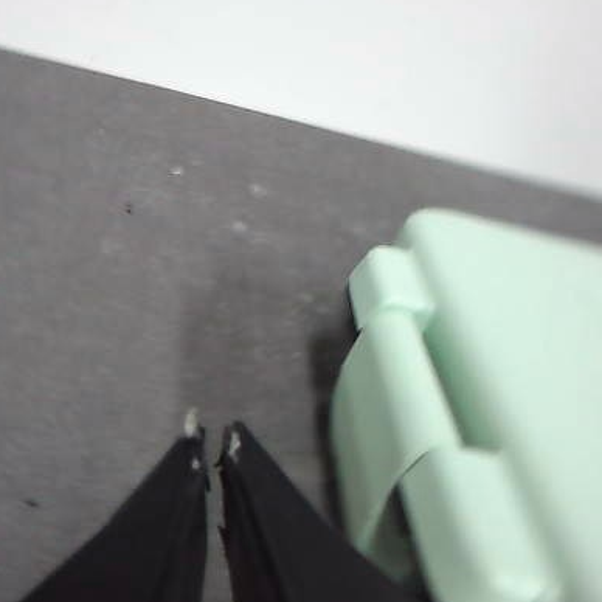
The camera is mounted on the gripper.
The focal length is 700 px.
how much left or right till im lined up with the flat griddle at (529, 402)
=> Centering the tool tip on the flat griddle at (529, 402) calls for a sideways translation of 4.0 inches right.
How far is the flat griddle at (529, 402) from where the picture was taken?
=> Relative to the camera, the flat griddle at (529, 402) sits at a depth of 9.0 inches.
